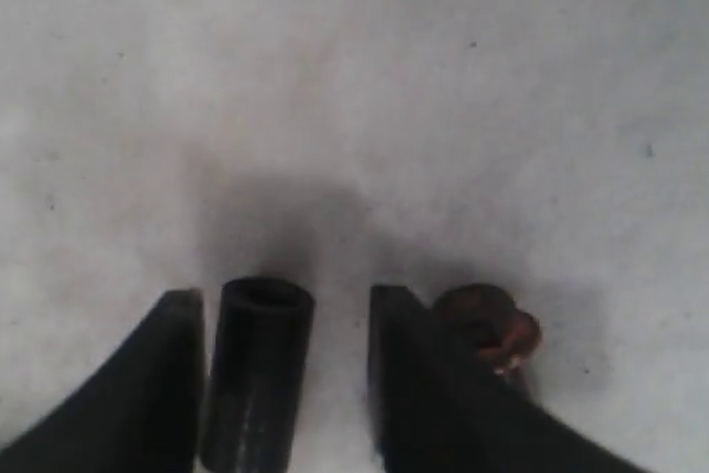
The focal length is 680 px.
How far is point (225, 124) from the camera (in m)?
0.143
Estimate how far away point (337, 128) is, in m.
0.140
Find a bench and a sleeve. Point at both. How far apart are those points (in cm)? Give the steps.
Bench: pixel (388, 49), depth ~ 13.7 cm
Sleeve: pixel (256, 381), depth ~ 12.4 cm
Difference across the image ~ 6.7 cm
Depth difference = 13.7 - 12.4 = 1.3 cm
Distance = sqrt(difference across the image**2 + depth difference**2) = sqrt(6.7**2 + 1.3**2) = 6.8 cm
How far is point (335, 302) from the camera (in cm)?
14.3
